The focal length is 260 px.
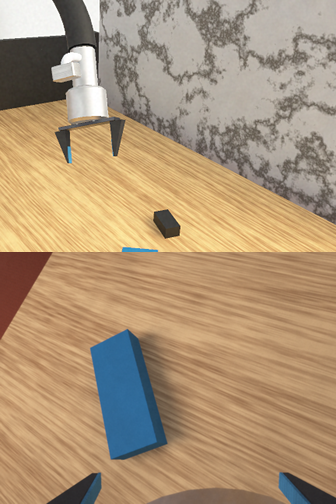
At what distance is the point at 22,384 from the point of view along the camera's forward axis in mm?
427

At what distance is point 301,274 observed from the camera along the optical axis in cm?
30.6

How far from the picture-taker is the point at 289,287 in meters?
0.31

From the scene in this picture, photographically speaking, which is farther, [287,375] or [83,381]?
[83,381]

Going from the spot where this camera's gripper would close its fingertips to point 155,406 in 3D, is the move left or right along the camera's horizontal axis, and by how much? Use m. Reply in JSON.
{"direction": "left", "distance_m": 0.026}

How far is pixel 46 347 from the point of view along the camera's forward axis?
431 millimetres

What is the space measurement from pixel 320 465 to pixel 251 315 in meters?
0.18

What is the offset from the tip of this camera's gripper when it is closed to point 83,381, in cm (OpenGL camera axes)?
(-13.4, 4.5, -25.3)

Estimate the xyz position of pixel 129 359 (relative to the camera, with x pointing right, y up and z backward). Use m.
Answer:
(-0.048, 0.022, -0.324)

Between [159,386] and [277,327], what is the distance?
15.6cm

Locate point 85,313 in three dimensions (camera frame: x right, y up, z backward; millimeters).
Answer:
(-134, 103, -421)

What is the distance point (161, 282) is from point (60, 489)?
315 millimetres

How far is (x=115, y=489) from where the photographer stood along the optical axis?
1.031 ft

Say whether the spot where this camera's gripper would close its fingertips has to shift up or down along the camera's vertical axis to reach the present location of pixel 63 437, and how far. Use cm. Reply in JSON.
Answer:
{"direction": "down", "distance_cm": 3.3}

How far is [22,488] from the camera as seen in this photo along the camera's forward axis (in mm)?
366

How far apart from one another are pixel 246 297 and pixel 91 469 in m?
0.29

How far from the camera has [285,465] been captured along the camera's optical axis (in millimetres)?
256

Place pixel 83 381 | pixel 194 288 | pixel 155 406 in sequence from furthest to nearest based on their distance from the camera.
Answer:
pixel 83 381 > pixel 194 288 > pixel 155 406

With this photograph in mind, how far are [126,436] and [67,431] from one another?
0.385ft

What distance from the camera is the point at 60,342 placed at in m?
0.42

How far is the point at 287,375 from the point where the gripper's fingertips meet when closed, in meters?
0.20

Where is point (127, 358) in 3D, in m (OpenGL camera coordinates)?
(-0.050, 0.024, -0.325)

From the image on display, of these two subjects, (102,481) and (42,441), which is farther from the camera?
(42,441)

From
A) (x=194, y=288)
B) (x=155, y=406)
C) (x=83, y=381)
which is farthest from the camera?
(x=83, y=381)

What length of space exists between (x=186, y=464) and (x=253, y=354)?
0.478 feet

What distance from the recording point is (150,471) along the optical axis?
0.30m
